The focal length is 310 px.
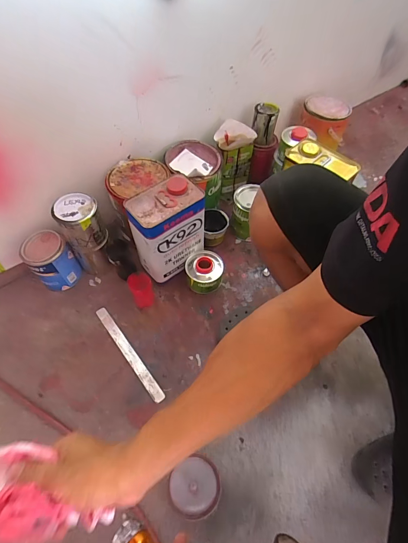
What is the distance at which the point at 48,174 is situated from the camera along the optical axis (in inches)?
30.09

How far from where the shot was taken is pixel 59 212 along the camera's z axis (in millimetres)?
714

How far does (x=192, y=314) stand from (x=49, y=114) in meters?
0.567

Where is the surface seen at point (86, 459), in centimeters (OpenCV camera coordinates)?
(-12.0, 19.3, 31.6)

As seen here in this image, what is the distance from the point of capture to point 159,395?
703mm

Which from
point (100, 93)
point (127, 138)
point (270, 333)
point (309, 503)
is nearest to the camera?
point (270, 333)

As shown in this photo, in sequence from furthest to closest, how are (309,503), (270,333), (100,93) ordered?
(100,93) > (309,503) > (270,333)

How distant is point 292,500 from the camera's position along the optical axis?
60.3cm

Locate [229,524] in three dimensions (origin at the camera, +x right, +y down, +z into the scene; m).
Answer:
(0.049, 0.484, 0.590)

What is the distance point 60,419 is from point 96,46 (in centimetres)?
77.5

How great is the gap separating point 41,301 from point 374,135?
139.8 centimetres

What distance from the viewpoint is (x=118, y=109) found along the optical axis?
736 mm

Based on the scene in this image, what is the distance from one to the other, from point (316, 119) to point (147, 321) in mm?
849

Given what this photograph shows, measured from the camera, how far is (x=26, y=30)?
1.794 ft

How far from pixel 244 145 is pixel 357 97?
2.935ft

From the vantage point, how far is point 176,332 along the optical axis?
0.771m

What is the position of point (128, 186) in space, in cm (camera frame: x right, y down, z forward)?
(-19.0, -21.5, 78.1)

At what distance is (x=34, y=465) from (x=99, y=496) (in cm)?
8.1

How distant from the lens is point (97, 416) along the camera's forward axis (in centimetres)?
66.5

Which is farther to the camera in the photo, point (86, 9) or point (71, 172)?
point (71, 172)

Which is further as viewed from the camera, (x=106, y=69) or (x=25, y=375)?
(x=25, y=375)

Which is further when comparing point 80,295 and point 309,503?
point 80,295

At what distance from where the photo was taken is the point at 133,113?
0.767m
